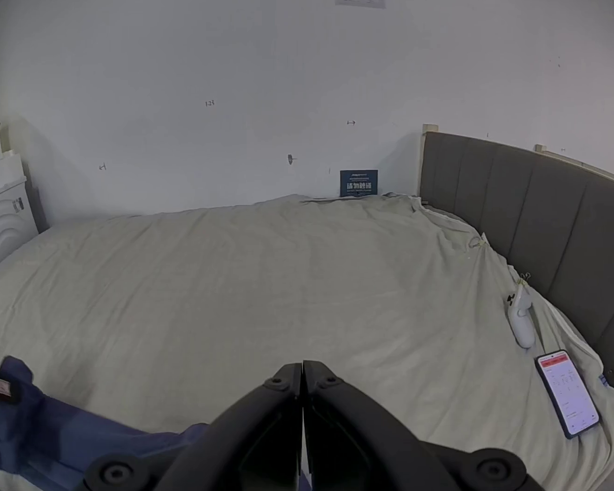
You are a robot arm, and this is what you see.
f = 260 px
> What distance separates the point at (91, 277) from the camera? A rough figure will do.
59 cm
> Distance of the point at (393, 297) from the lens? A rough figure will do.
50 cm
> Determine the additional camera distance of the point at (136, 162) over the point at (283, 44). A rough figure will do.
17 cm
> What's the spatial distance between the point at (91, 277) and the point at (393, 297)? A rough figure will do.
79 cm
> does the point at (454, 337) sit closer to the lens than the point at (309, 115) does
yep
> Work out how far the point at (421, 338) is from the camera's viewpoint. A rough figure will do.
40 cm
